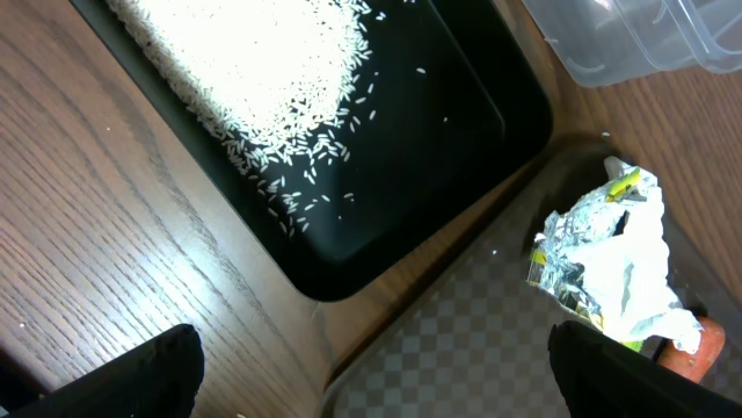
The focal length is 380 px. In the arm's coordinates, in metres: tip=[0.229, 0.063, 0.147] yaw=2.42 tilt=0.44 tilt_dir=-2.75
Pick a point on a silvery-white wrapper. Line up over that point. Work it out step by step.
Silvery-white wrapper: pixel (604, 268)
Where the gripper would land: (324, 245)
Error right in the image ≈ 0.185 m
Error up in the image ≈ -0.015 m
Image right, in the arm's axes = (cos(yaw), sin(yaw)) = (cos(2.42), sin(2.42)) = (-0.751, 0.661)
Image up, in the arm's axes = (-sin(yaw), cos(yaw)) = (-0.661, -0.751)
Move = error right * image right + error up * image up = 0.185 * (-0.751, 0.661) + (-0.015) * (-0.661, -0.751) = (-0.129, 0.134) m
Goal = tip + move = (0.229, 0.063) + (-0.129, 0.134) = (0.100, 0.197) m
Distance to move = sqrt((-0.129)^2 + 0.134^2) = 0.186 m
Already lined up (within 0.02 m)? 0.186 >= 0.02, so no
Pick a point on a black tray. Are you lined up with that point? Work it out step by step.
Black tray: pixel (429, 163)
Where the gripper would land: (324, 245)
Error right in the image ≈ 0.070 m
Error up in the image ≈ 0.054 m
Image right, in the arm's axes = (cos(yaw), sin(yaw)) = (cos(2.42), sin(2.42)) = (-0.751, 0.661)
Image up, in the arm's axes = (-sin(yaw), cos(yaw)) = (-0.661, -0.751)
Move = error right * image right + error up * image up = 0.070 * (-0.751, 0.661) + 0.054 * (-0.661, -0.751) = (-0.088, 0.006) m
Goal = tip + move = (0.229, 0.063) + (-0.088, 0.006) = (0.141, 0.069) m
Distance to move = sqrt((-0.088)^2 + 0.006^2) = 0.088 m
Lined up (within 0.02 m)? 0.088 >= 0.02, so no
